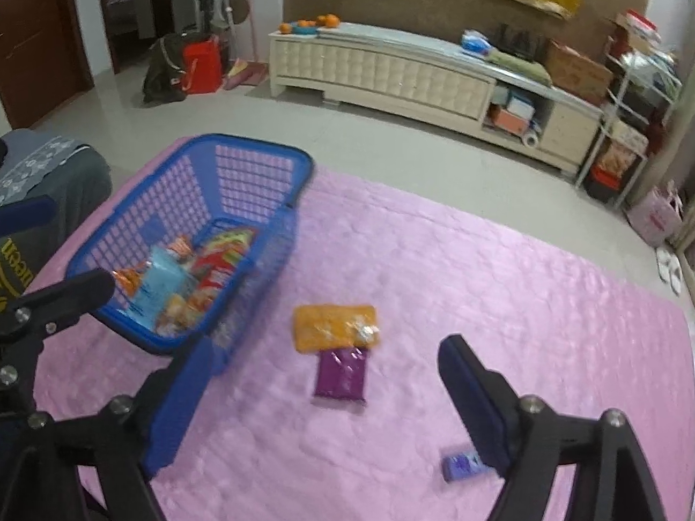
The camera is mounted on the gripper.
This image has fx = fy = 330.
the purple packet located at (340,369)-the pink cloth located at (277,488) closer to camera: pink cloth
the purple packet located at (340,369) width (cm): 5
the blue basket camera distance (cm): 43
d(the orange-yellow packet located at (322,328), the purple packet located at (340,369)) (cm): 5
